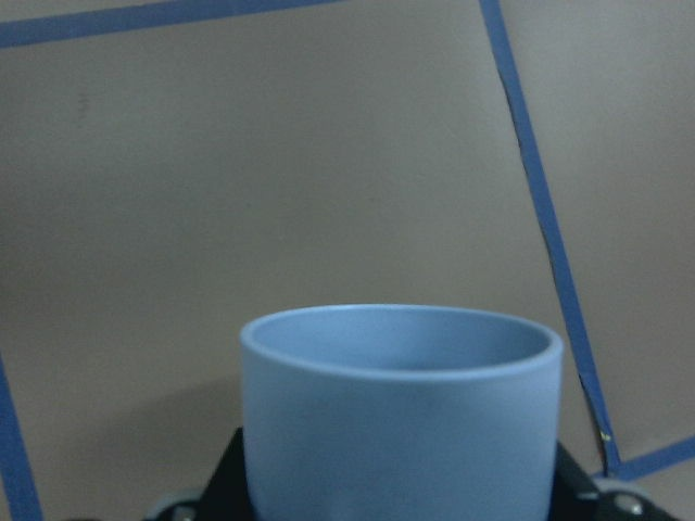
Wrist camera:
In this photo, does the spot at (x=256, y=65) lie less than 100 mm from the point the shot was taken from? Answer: Nope.
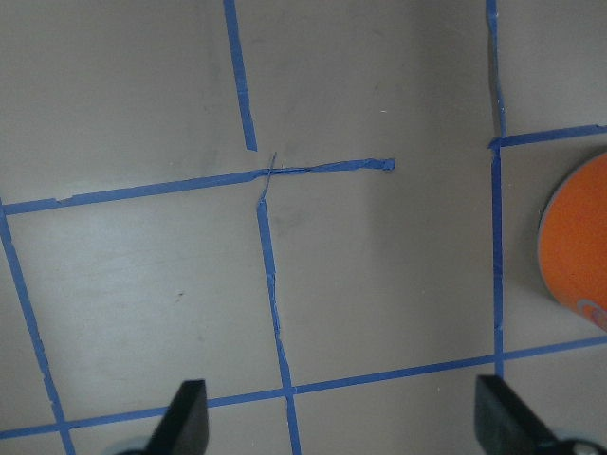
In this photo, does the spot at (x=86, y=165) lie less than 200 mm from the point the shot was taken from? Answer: Nope.
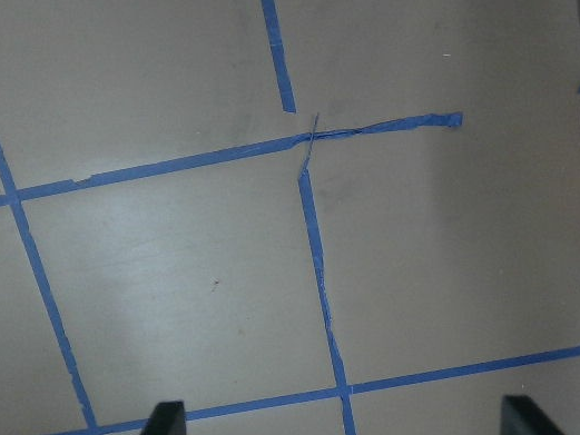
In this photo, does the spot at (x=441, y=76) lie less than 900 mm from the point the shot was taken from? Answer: Yep.
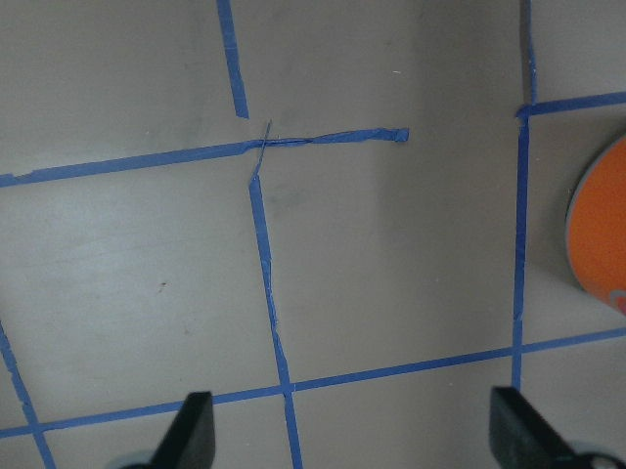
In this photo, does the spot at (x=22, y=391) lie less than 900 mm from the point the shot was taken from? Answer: Yep.
